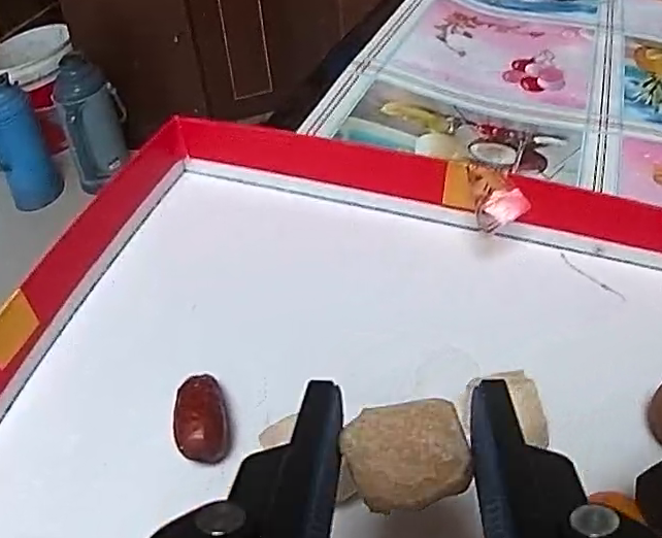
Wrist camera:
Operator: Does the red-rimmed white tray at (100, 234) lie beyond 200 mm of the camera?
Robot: Yes
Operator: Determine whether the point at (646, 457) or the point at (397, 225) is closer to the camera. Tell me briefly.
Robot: The nearer one is the point at (646, 457).
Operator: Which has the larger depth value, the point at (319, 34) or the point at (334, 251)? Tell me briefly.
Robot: The point at (319, 34) is further.
